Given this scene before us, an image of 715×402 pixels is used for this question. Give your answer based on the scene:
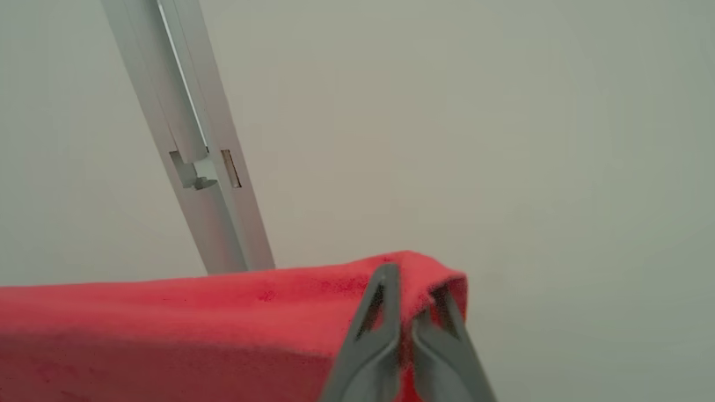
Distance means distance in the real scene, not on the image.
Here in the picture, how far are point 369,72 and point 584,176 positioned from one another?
0.20m

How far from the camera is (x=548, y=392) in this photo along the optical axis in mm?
450

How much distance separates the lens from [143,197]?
16.77 inches

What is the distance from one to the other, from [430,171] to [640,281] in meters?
0.23

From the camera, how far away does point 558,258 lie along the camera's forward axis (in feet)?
1.29

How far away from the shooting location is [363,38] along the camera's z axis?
347 mm

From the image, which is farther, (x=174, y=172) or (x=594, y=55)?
(x=174, y=172)

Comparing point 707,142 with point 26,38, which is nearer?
point 707,142

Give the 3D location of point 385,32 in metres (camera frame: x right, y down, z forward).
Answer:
(0.023, -0.128, 0.343)

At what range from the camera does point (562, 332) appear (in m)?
0.42

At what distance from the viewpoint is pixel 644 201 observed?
1.200ft

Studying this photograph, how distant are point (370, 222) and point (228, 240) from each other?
140mm

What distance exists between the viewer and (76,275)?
18.42 inches

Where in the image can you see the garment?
(91,339)

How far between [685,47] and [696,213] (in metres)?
0.15

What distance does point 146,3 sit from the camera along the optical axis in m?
0.36

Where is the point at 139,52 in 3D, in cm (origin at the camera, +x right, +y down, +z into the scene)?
(-17.9, -12.2, 38.1)

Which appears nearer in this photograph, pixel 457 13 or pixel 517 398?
pixel 457 13
